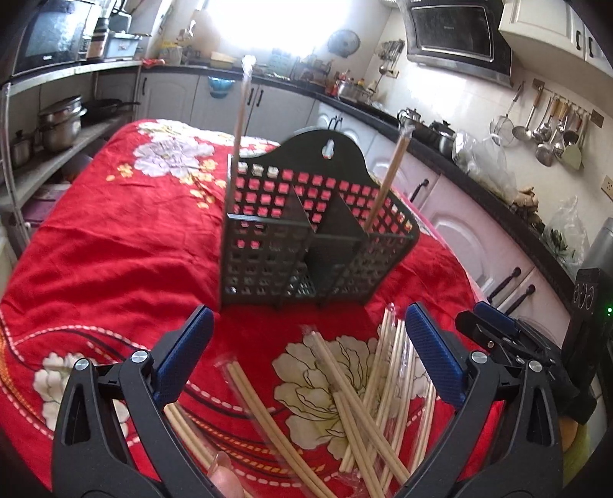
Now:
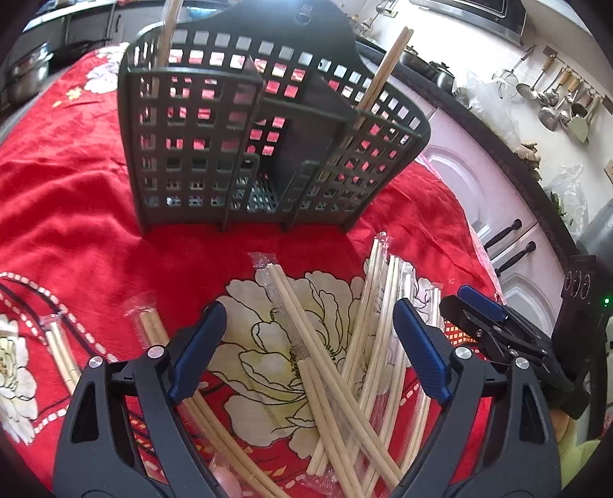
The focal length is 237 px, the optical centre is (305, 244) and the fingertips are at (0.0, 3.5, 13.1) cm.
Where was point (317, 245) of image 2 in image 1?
[343, 317]
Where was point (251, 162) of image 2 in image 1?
[300, 267]
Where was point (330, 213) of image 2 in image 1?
[352, 294]
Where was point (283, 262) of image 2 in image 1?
[321, 330]
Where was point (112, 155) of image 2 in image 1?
[185, 247]
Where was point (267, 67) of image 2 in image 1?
[303, 191]
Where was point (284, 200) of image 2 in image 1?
[321, 289]
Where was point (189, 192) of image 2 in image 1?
[259, 286]
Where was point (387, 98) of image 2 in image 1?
[389, 204]
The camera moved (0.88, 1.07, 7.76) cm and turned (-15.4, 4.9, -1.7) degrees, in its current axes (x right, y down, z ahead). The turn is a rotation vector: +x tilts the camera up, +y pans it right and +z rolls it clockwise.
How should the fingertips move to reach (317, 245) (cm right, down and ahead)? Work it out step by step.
Match in image 1: (343, 317)
Lens distortion: small
With the camera's turn undone = (343, 317) rotated by (15.4, -4.9, 1.7) degrees = (320, 251)
Disparity in y = 251 - 245 = 6 px, too small to triangulate
Estimated depth ≈ 18.6 cm
Right of the camera = (x - centre x) * depth / focal length = (317 - 305) * 18.6 / 237 = 0.9 cm
Down from the camera = (y - centre y) * depth / focal length = (245 - 244) * 18.6 / 237 = 0.1 cm
Offset = (right, down, depth) - fingertips = (0.9, 0.1, 18.6) - (0.0, 3.5, 13.1) = (0.9, -3.4, 5.5) cm
Between the fingers? no
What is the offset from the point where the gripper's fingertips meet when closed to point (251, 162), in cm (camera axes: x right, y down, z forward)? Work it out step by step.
Match in image 1: (300, 267)
Lens distortion: too large to triangulate
Estimated depth ≈ 12.7 cm
Right of the camera ≈ -3.1 cm
Down from the camera ≈ -4.7 cm
Offset = (right, down, depth) - fingertips = (-3.1, -4.7, 12.7) - (0.0, 3.5, 13.1) = (-3.1, -8.2, -0.4) cm
Between the fingers? no
